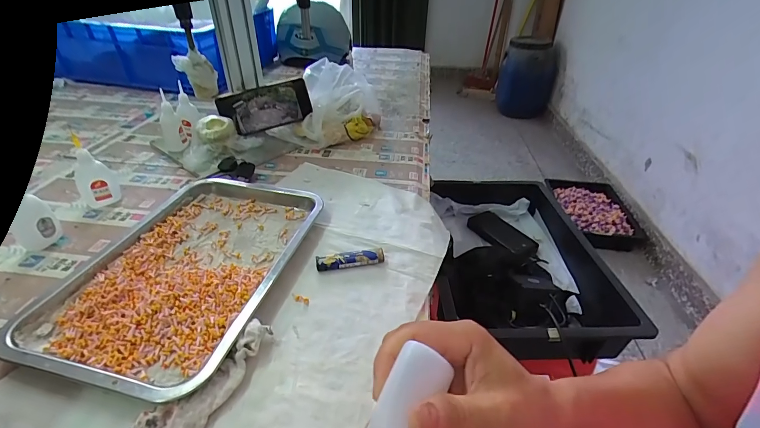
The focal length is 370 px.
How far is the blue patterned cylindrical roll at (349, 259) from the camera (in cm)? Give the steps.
Edges: (316, 264), (384, 255)
Real span: about 8.2 cm
Apparent span = sqrt((384 - 316)^2 + (264 - 255)^2) = 69 px
Depth = focal length * real span / apparent span = 370 * 8.2 / 69 = 44.0 cm
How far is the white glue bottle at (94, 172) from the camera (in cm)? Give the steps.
Edges: (72, 132), (102, 207)
Real span: about 11.1 cm
Apparent span = sqrt((102 - 72)^2 + (207 - 132)^2) = 81 px
Depth = focal length * real span / apparent span = 370 * 11.1 / 81 = 50.7 cm
